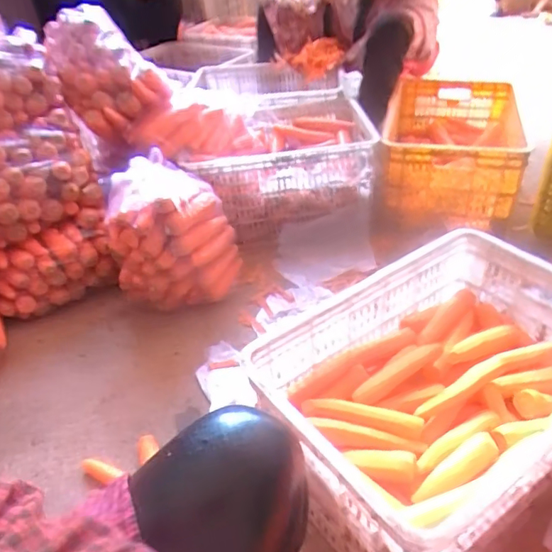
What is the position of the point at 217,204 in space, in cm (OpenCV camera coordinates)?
(-13.7, -16.7, 118.2)

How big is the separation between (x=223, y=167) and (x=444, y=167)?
0.598 m

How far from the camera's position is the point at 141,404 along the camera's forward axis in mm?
1010

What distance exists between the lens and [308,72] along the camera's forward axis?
5.947 feet

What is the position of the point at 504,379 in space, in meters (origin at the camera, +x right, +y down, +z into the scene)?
(0.368, 0.166, 0.813)

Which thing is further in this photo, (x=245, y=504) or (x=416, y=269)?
(x=416, y=269)

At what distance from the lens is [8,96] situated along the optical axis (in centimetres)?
115.6

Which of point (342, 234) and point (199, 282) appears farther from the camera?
point (342, 234)

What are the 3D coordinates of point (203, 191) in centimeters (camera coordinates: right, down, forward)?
(-16.6, -19.3, 116.0)

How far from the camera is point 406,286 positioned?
90.9 centimetres

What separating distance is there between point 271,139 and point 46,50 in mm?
673

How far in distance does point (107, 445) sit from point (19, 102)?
804mm

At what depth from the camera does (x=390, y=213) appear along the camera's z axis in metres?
1.421

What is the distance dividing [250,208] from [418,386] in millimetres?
724

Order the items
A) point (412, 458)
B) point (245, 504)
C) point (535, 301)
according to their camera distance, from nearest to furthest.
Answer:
point (245, 504) → point (412, 458) → point (535, 301)

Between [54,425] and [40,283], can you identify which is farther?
[40,283]

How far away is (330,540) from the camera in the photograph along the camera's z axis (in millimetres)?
728

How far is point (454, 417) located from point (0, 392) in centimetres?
89.8

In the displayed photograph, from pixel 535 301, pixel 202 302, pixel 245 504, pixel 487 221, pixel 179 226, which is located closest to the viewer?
pixel 245 504

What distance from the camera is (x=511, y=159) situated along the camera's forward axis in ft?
4.037

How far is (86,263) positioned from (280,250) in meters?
0.548

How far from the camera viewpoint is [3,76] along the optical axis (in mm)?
1048

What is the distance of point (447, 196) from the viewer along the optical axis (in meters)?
1.338
